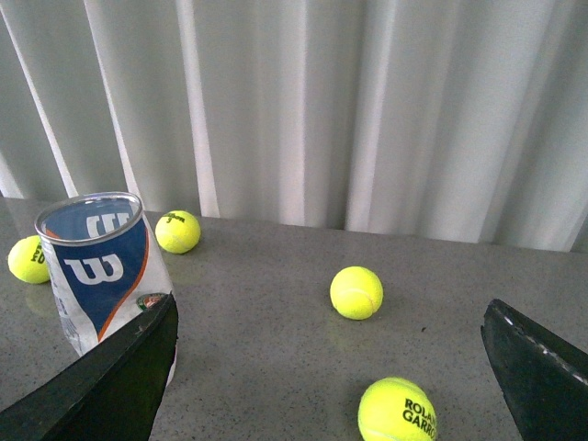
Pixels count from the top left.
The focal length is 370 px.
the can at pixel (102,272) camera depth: 27.2 cm
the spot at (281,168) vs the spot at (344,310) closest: the spot at (344,310)
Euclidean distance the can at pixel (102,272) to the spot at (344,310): 28.8 cm
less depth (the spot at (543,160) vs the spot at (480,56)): the spot at (480,56)
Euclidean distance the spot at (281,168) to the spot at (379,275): 24.9 cm
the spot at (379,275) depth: 56.2 cm
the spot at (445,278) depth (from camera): 56.0 cm
